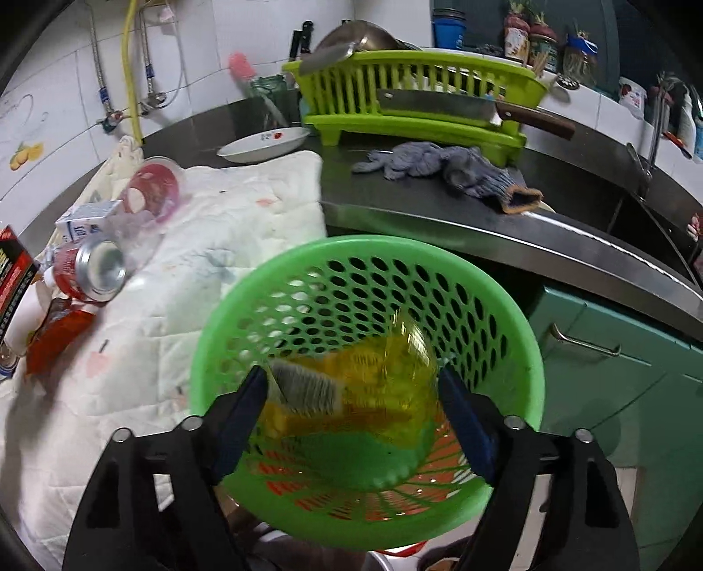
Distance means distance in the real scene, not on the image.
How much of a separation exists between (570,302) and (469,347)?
5.28 inches

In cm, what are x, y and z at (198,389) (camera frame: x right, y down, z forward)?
(-11.1, 6.6, 16.7)

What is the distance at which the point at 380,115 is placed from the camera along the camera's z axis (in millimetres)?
365

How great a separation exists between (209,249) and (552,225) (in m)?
0.363

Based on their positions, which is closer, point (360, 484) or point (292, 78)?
point (360, 484)

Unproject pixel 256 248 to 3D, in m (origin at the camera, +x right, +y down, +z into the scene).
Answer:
(-0.099, -0.053, 0.270)

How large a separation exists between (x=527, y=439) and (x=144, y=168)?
0.400 metres

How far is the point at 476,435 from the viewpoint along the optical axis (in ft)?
0.233

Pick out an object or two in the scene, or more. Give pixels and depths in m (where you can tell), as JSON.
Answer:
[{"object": "translucent yellow plastic container", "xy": [395, 373]}, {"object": "round green perforated plastic basket", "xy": [364, 263], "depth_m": 0.286}]

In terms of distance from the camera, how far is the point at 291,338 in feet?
1.007

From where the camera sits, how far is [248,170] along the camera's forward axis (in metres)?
0.354

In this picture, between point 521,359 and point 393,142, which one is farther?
point 393,142

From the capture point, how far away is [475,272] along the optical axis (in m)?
0.230

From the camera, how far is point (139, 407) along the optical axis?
160 millimetres

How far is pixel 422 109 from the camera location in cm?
32.4

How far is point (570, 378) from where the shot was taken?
0.969 feet

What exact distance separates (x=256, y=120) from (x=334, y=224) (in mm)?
547

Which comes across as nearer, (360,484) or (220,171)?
(360,484)
